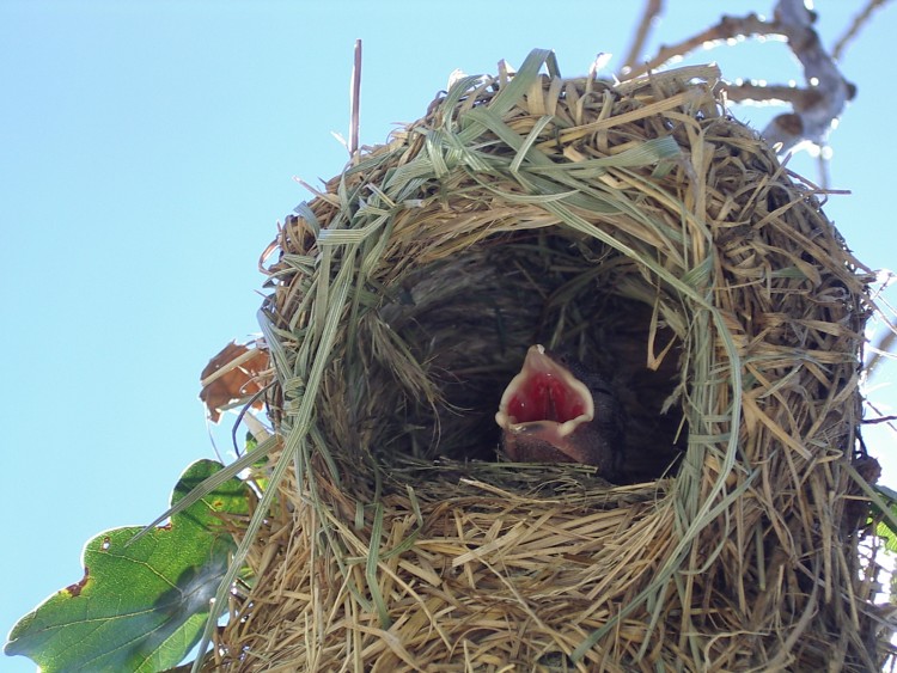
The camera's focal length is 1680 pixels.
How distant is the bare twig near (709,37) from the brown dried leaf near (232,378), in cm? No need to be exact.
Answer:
19 centimetres
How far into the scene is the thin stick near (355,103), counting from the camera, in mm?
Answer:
466 millimetres
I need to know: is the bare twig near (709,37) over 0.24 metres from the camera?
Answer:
yes
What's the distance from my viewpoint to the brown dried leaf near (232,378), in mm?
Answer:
507 millimetres
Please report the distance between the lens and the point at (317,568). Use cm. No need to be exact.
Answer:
44 centimetres
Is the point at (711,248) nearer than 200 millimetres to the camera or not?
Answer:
no
